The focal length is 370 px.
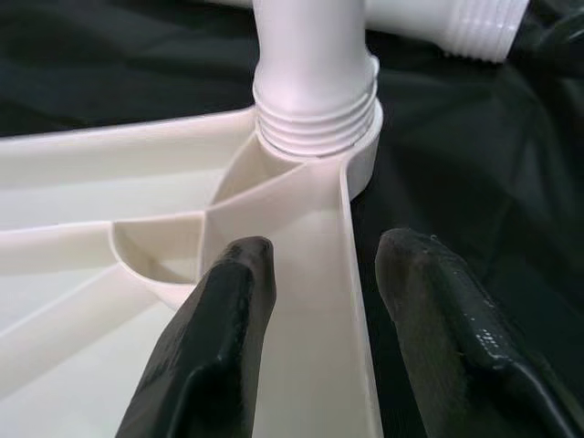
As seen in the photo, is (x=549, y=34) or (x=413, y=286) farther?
(x=549, y=34)

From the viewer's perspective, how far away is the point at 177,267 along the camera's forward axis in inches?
5.87

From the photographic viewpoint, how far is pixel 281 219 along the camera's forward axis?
0.503ft

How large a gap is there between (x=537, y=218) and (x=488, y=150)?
0.04m

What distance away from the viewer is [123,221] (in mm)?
151

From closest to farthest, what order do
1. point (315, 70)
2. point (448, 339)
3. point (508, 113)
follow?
1. point (448, 339)
2. point (315, 70)
3. point (508, 113)

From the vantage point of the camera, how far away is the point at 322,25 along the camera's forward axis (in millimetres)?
119

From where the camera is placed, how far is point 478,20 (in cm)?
20.1

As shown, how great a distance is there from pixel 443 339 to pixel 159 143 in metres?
0.16

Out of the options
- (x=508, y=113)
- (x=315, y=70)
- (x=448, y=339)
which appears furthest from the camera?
(x=508, y=113)

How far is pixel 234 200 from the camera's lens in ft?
0.48

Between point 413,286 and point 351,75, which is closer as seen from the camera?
point 413,286

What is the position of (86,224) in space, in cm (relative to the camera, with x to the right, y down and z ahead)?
(-8.5, 0.3, 15.1)

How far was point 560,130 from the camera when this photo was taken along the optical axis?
172 millimetres

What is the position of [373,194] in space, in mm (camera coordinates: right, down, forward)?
(35, -10, 168)

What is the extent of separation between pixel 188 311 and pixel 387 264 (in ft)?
0.17

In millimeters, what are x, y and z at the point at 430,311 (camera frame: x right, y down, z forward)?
(25, 17, 68)

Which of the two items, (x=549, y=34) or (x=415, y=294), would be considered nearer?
(x=415, y=294)

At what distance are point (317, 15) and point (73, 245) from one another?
0.13 m

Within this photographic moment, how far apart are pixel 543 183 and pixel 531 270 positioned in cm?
4.4

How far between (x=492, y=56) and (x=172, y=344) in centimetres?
22.4

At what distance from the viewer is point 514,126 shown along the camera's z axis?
18.2 cm

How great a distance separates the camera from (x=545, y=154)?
168 mm
